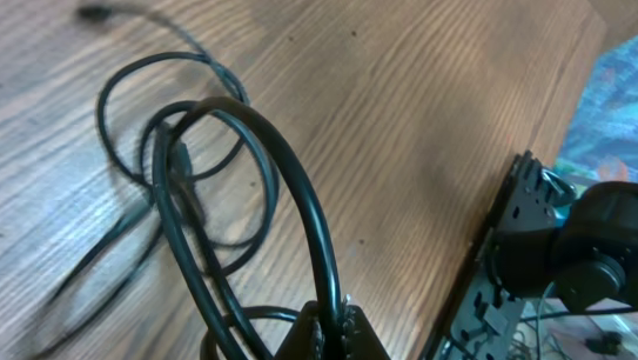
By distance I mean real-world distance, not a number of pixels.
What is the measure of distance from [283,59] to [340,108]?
0.225 feet

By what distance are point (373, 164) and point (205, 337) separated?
0.207 m

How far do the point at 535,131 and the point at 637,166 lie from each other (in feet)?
1.729

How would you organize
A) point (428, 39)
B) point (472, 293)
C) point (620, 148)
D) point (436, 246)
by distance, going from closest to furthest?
point (472, 293) → point (436, 246) → point (428, 39) → point (620, 148)

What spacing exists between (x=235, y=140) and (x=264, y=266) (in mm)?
104

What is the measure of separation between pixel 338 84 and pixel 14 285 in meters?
0.291

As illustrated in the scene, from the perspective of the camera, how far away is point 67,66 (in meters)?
0.279

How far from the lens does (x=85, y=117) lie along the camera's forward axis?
0.276 metres

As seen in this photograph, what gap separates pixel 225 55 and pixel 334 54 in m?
0.108

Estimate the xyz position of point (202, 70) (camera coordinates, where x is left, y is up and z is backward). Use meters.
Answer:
(0.095, 0.090, -0.320)

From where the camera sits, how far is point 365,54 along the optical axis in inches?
15.62

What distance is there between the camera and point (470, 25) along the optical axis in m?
0.482

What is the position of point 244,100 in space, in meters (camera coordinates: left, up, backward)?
(0.062, 0.067, -0.328)

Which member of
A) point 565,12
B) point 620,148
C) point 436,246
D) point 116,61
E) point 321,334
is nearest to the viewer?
point 321,334

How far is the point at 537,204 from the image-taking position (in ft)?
1.353

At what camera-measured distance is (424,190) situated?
15.18 inches

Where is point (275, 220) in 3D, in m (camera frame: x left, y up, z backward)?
(0.035, -0.033, -0.313)

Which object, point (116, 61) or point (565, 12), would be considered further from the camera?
point (565, 12)

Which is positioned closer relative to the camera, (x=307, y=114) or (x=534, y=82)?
(x=307, y=114)

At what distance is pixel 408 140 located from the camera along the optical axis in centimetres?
39.2

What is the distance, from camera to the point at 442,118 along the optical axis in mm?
421

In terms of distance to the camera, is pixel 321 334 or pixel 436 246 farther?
pixel 436 246

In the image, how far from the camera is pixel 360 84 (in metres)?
0.384
